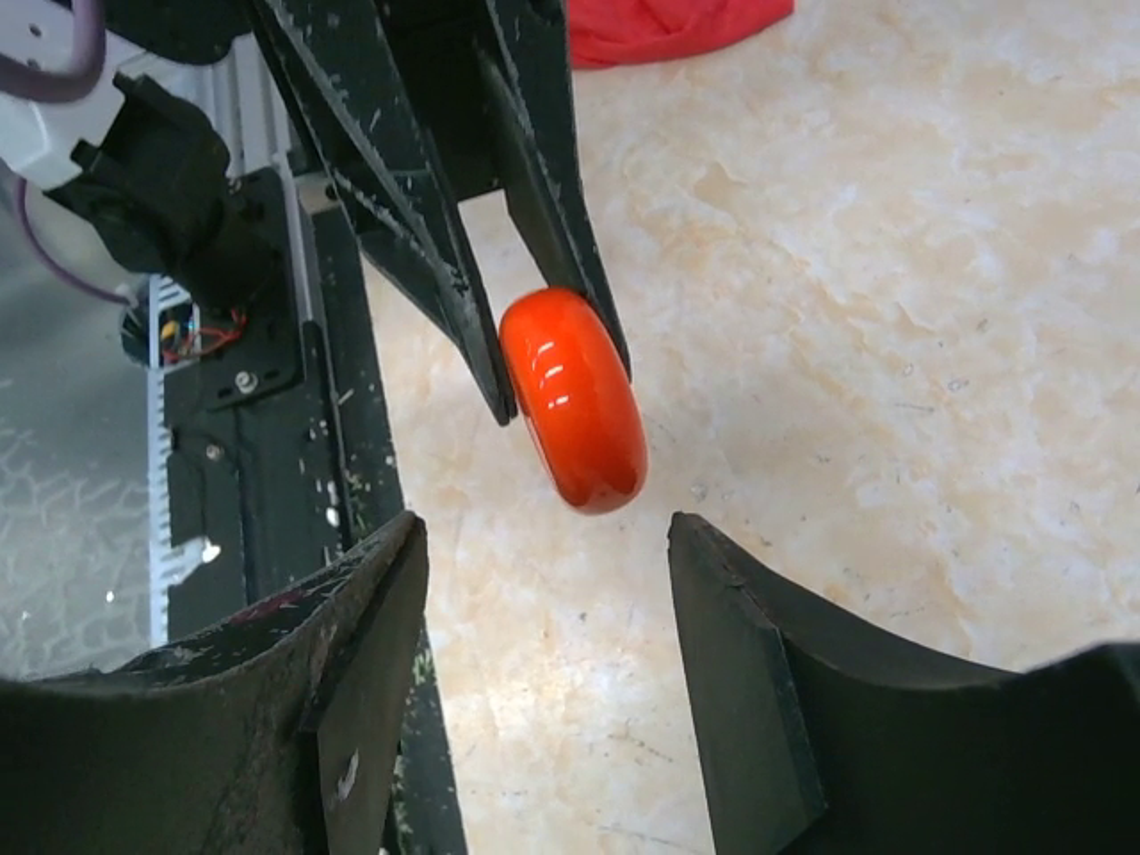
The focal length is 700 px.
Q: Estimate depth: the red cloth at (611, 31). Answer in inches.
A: 19.3 inches or so.
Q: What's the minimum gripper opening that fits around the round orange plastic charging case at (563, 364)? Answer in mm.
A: Just about 22 millimeters.
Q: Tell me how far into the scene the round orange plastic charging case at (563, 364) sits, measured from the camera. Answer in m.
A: Its depth is about 0.132 meters.
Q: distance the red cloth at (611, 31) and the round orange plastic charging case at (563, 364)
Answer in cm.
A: About 45.0 centimeters apart.
